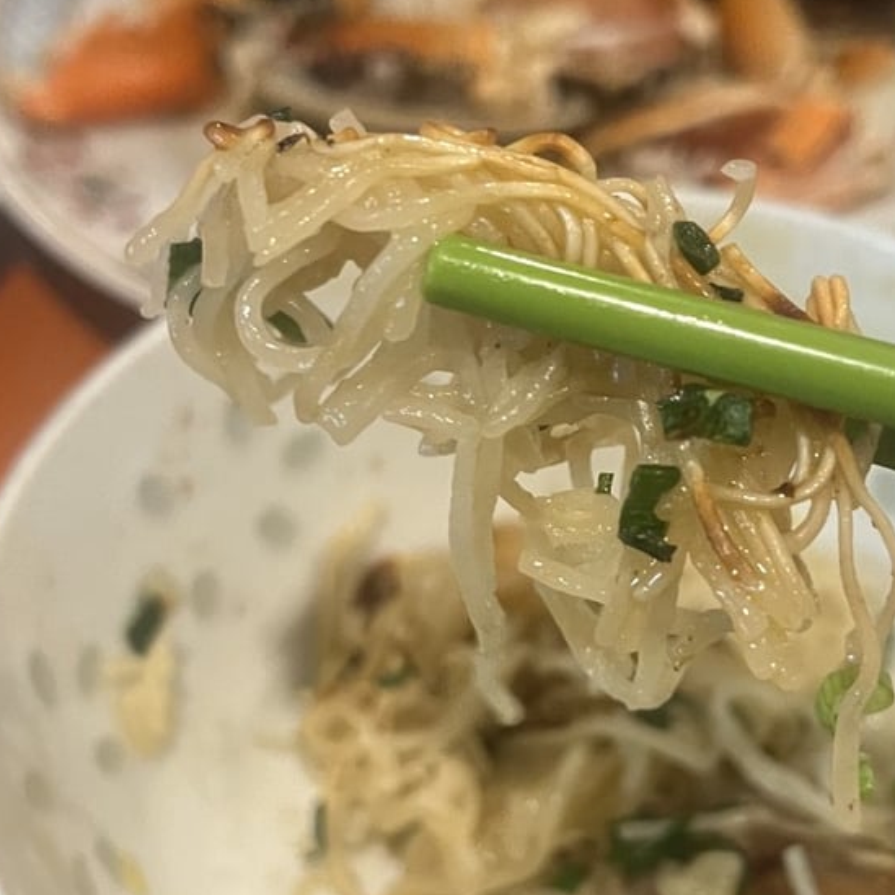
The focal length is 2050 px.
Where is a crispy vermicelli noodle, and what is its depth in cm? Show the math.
Location: (529, 393)
Edge pixels: (211, 152), (877, 656)
Size in pixels = sqrt((877 - 211)^2 + (656 - 152)^2) = 835 px
Actual size ≈ 6.9 cm
Distance = focal length * actual size / size in pixels = 2050 * 6.9 / 835 = 16.9 cm
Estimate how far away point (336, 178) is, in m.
0.17
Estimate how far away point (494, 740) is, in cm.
23.7
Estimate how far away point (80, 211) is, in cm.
28.3
